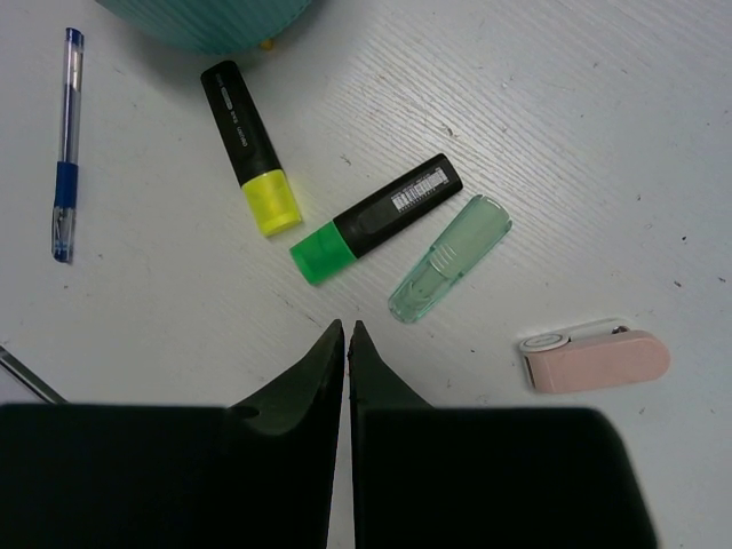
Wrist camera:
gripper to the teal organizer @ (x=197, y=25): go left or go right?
Left, as far as I can tell.
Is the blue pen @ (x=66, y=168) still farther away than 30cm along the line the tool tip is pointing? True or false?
false
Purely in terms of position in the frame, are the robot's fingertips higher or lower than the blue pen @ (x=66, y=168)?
In the frame, the robot's fingertips appear lower than the blue pen @ (x=66, y=168).
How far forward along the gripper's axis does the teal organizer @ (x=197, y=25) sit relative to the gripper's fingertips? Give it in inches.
Something like 6.0in.
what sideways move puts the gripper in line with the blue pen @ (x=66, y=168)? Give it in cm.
19.1cm to the left, approximately.
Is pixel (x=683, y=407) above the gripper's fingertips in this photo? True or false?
False.
